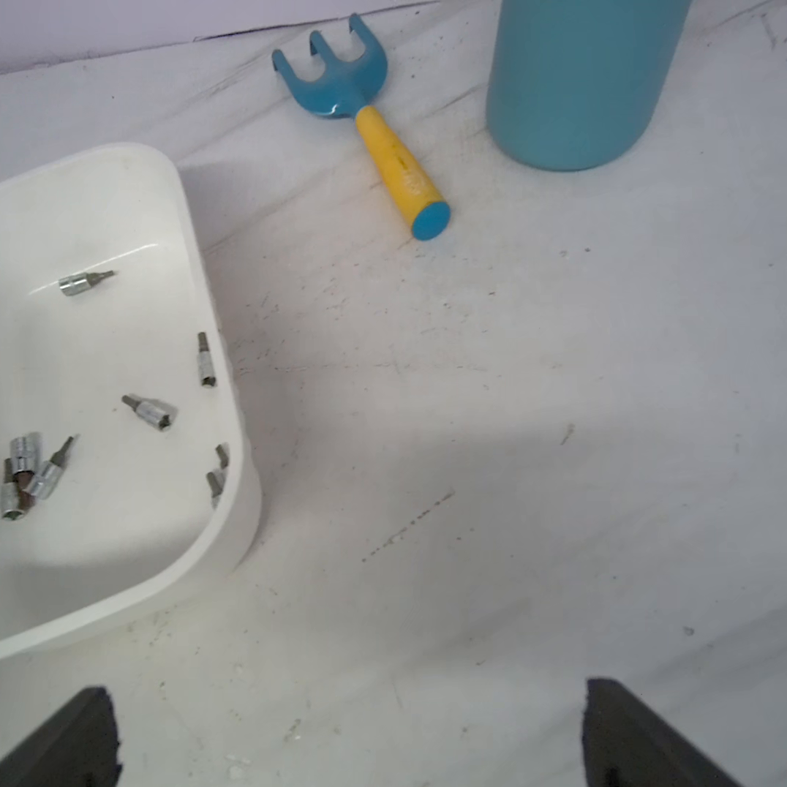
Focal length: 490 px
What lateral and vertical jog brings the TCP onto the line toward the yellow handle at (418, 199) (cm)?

Right 4.0 cm / up 7.1 cm.

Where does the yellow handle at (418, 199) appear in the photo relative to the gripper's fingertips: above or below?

Above.

